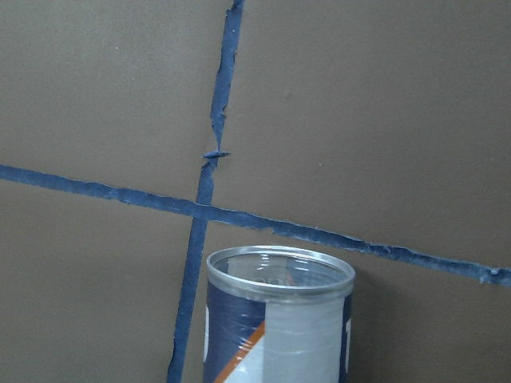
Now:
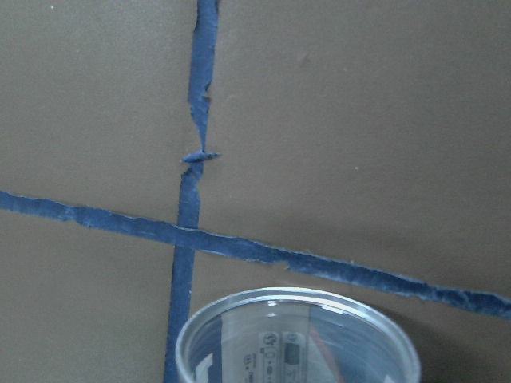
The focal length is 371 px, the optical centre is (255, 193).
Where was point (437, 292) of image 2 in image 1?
[370, 247]
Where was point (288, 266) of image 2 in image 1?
[273, 231]
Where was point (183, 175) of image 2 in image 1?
[203, 167]
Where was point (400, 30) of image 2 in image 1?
[348, 80]
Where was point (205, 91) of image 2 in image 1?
[222, 111]
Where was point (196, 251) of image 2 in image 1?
[209, 221]
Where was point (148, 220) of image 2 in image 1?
[174, 199]
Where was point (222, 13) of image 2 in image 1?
[237, 62]
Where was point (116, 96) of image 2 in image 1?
[158, 111]
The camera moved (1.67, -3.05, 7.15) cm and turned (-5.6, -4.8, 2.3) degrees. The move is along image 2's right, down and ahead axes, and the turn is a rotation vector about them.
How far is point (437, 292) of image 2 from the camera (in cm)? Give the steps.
In image 1: (370, 247)
Lens distortion: small
Corrected for the turn = (370, 247) rotated by (5.6, 4.8, -2.3) degrees = (405, 206)
Disparity in y = 206 - 292 = -86 px
Pixels from centre = 206 - 193 = 13 px
Depth = (focal length * move down - pixels from centre * move ahead) / disparity = (371 * (-3.05) - 13 * 7.15) / (-86) = (-1131.55 - 92.95) / (-86) = -1224.5 / (-86) = 14.2 cm
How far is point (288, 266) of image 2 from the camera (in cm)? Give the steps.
In image 1: (273, 231)
Lens distortion: small
Corrected for the turn = (273, 231) rotated by (5.6, 4.8, -2.3) degrees = (305, 193)
Disparity in y = 193 - 266 = -73 px
Pixels from centre = 193 - 193 = 0 px
Depth = (focal length * move down - pixels from centre * move ahead) / disparity = (371 * (-3.05) - 0 * 7.15) / (-73) = (-1131.55 - 0) / (-73) = -1131.55 / (-73) = 15.5 cm
